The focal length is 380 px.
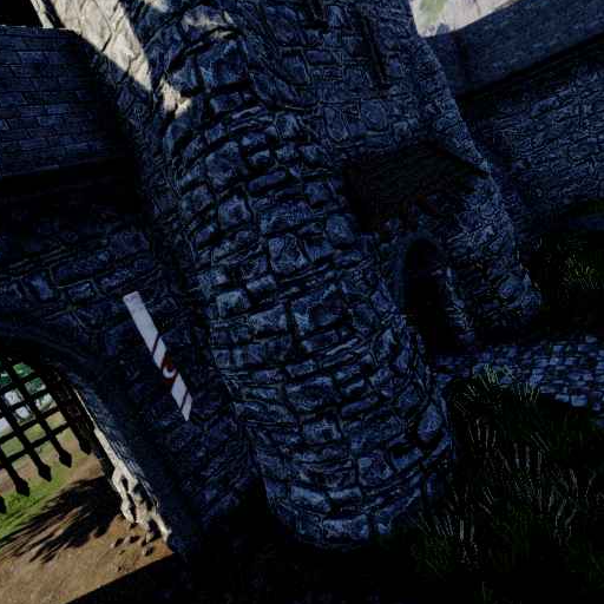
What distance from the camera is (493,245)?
1228cm

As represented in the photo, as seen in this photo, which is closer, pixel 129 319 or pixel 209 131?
pixel 209 131

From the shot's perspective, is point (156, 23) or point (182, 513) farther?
point (182, 513)

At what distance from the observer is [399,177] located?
359 inches

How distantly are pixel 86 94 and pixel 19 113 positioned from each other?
1383 millimetres

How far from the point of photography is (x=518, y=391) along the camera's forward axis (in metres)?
9.53

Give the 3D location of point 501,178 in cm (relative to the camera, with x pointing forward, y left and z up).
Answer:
(1778, -911, 560)

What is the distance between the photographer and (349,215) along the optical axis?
7.39 m

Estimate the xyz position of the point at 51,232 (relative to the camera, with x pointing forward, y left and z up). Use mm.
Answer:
(7107, 4846, 1322)

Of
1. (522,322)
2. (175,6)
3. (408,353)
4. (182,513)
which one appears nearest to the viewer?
(175,6)

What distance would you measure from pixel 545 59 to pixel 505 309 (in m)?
11.8

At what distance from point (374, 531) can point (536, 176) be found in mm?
18010

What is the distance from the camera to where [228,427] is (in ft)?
30.7

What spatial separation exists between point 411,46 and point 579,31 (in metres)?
9.68

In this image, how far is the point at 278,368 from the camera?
261 inches

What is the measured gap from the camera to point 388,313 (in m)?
7.30

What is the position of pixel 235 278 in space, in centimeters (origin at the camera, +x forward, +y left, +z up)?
(665, 119, 40)

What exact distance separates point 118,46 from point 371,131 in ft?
19.0

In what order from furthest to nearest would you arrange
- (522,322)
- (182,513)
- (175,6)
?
(522,322), (182,513), (175,6)

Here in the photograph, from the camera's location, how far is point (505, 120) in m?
17.8

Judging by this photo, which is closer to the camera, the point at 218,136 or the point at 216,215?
the point at 218,136

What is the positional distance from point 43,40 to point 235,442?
942 cm

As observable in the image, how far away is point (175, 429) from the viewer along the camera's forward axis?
27.5 ft
